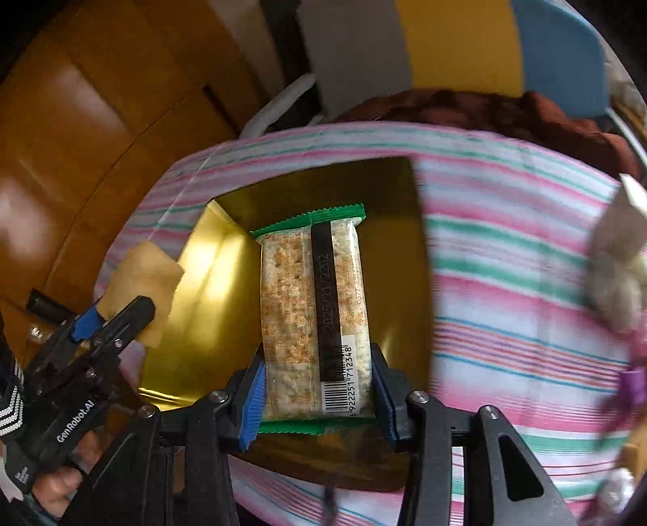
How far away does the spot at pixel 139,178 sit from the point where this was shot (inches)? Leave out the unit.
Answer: 27.9
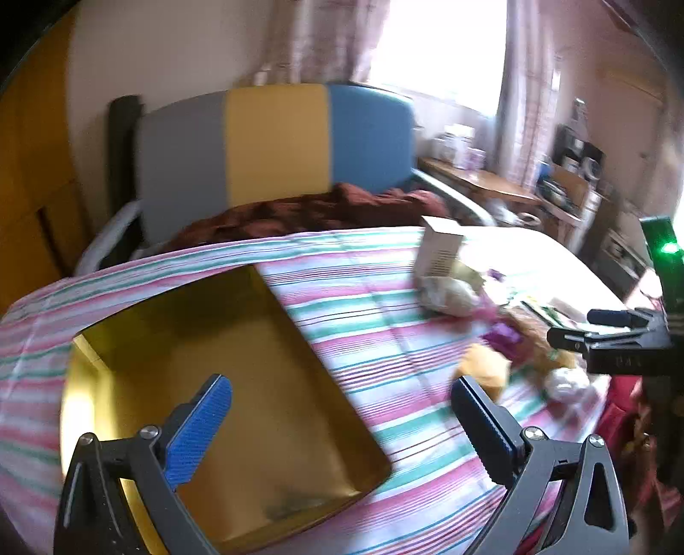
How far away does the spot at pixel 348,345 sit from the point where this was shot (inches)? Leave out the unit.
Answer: 11.7
